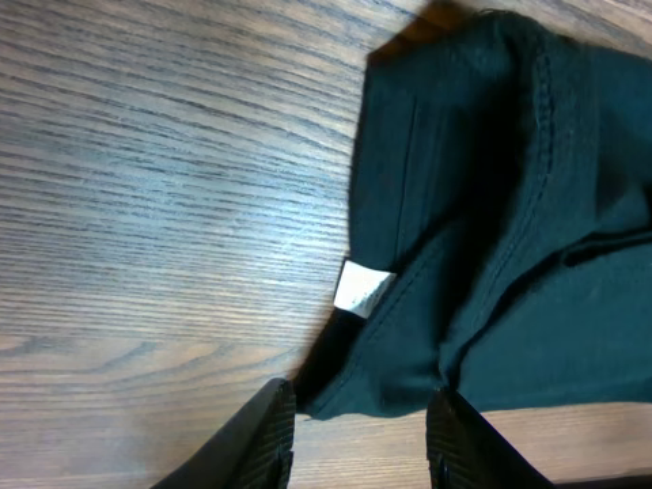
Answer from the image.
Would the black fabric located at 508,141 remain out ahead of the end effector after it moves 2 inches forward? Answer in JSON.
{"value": true}
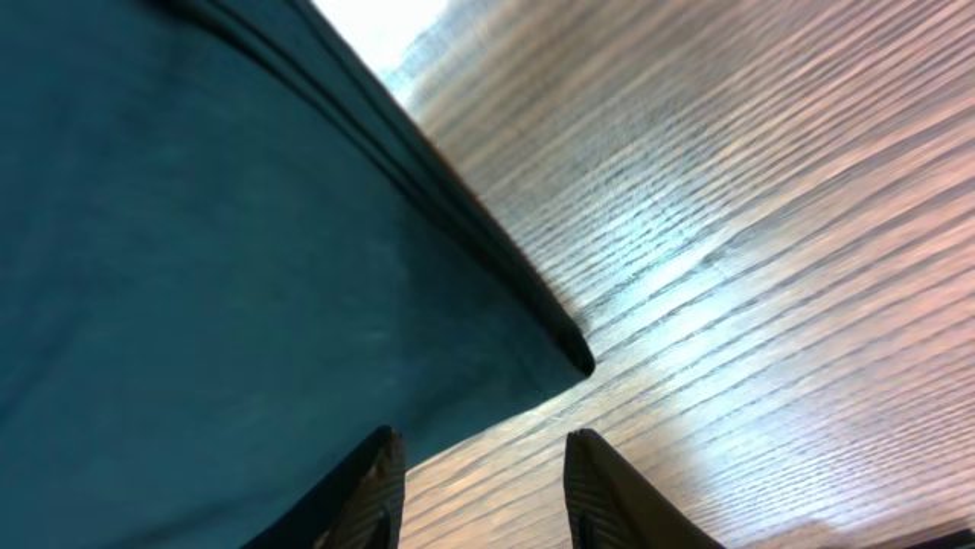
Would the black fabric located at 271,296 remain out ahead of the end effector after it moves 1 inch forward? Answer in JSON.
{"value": true}
